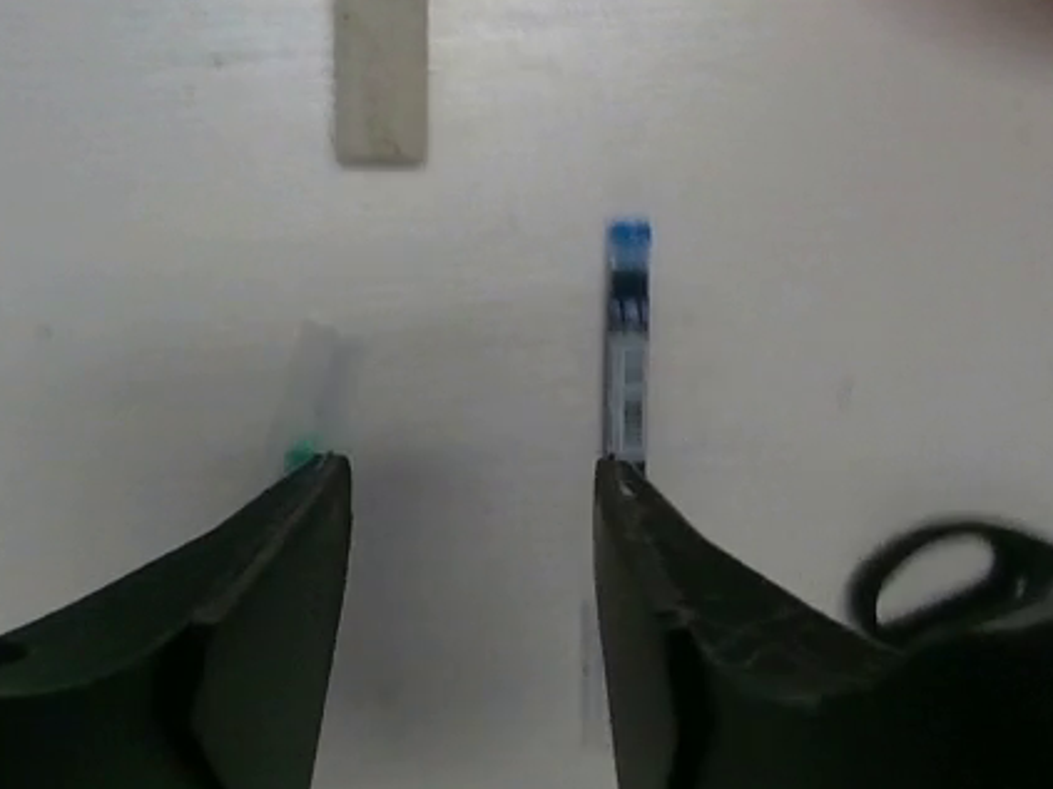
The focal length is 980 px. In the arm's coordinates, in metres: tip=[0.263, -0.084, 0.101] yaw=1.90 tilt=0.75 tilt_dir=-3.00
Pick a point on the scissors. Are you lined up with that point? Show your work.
Scissors: pixel (1039, 583)
Where the gripper would land if lowered straight down: (423, 383)
Error right in the image ~ 0.167 m
Error up in the image ~ -0.059 m
Image right, in the arm's axes = (cos(yaw), sin(yaw)) = (cos(1.90), sin(1.90)) = (-0.323, 0.946)
Image up, in the arm's axes = (-sin(yaw), cos(yaw)) = (-0.946, -0.323)
Move = error right * image right + error up * image up = 0.167 * (-0.323, 0.946) + (-0.059) * (-0.946, -0.323) = (0.002, 0.177) m
New position = tip + move = (0.263, -0.084) + (0.002, 0.177) = (0.265, 0.093) m
Length of the move = sqrt(0.002**2 + 0.177**2) = 0.177 m
Lined up (within 0.02 m)? 0.177 >= 0.02, so no
